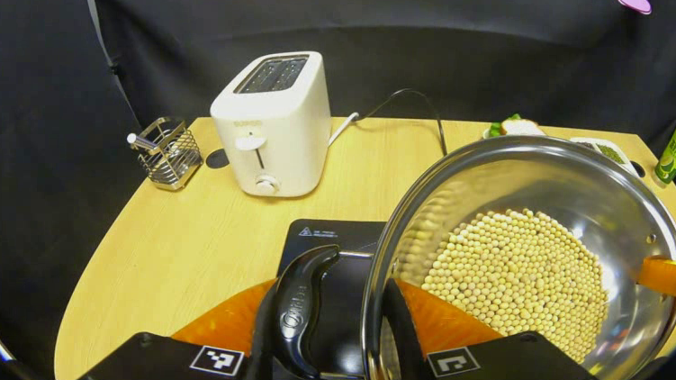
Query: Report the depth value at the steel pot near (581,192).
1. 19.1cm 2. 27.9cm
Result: 1.
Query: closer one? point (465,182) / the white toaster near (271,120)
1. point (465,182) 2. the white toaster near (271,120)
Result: 1.
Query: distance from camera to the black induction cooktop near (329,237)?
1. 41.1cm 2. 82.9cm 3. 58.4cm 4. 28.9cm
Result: 4.
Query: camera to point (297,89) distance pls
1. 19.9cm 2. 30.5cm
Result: 2.
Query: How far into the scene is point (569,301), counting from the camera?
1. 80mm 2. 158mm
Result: 2.
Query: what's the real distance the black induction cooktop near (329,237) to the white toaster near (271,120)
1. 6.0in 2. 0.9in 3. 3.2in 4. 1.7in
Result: 1.
